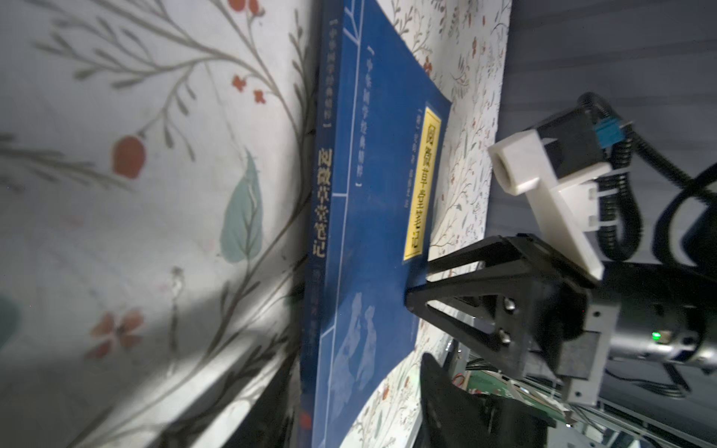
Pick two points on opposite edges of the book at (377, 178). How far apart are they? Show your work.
Actual size ≈ 18.0 cm
Opposite edges: (363, 404), (388, 21)
Size in the image = √((388 − 363)² + (404 − 21)²) = 384 px
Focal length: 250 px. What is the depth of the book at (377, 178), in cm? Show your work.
Depth = focal length × actual size ÷ size in the image = 250 × 18.0 ÷ 384 = 11.7 cm
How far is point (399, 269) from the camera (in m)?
0.157
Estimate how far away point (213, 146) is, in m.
0.068
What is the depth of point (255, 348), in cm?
9.2
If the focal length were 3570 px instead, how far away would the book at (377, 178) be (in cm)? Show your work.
Depth = focal length × actual size ÷ size in the image = 3570 × 18.0 ÷ 384 = 167.3 cm
